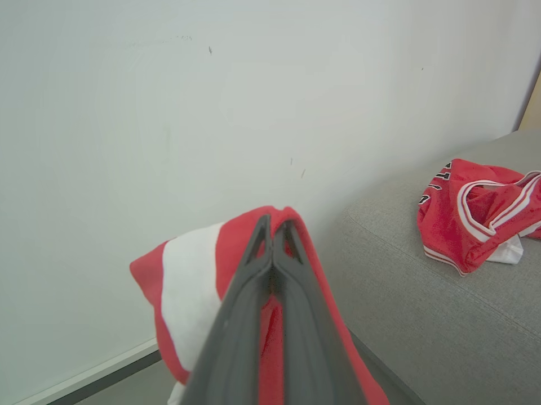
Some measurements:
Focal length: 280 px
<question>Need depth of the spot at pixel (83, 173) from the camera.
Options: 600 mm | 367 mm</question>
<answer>367 mm</answer>
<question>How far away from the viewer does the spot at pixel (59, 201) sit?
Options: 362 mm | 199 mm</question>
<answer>362 mm</answer>
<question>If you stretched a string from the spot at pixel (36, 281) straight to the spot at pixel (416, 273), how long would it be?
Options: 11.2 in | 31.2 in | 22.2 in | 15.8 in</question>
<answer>22.2 in</answer>
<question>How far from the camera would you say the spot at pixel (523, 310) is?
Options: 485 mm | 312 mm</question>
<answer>312 mm</answer>
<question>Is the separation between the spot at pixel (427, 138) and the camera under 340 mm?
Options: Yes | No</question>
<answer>No</answer>
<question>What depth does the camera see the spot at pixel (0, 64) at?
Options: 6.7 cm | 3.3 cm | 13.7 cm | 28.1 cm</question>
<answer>28.1 cm</answer>
